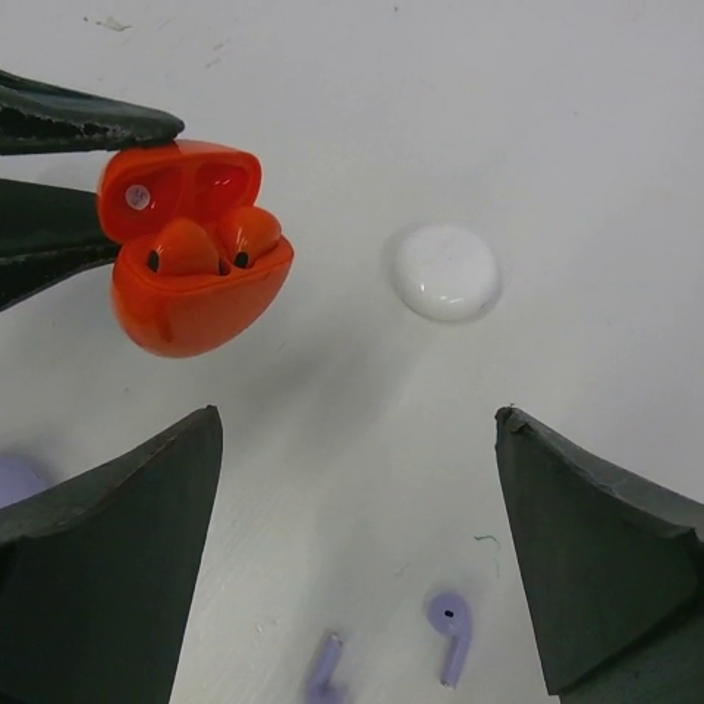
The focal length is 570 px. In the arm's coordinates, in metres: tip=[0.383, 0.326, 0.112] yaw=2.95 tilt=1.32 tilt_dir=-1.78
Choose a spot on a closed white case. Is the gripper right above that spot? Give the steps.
Closed white case: at (448, 273)
Going straight down, the gripper lands at: (344, 493)
Error right in the picture ≈ 0.045 m
Error up in the picture ≈ 0.094 m
Picture right, in the arm's axes = (cos(yaw), sin(yaw)) = (cos(2.95), sin(2.95)) = (-0.982, 0.190)
Picture up, in the arm's axes = (-sin(yaw), cos(yaw)) = (-0.190, -0.982)
Move = error right × picture right + error up × picture up = 0.045 × (-0.982, 0.190) + 0.094 × (-0.190, -0.982) = (-0.062, -0.084) m
Target = tip + move = (0.383, 0.326) + (-0.062, -0.084) = (0.321, 0.242) m
Length of the move = √((-0.062)² + (-0.084)²) = 0.104 m
Lined up (within 0.02 m)? 0.104 ≥ 0.02, so no
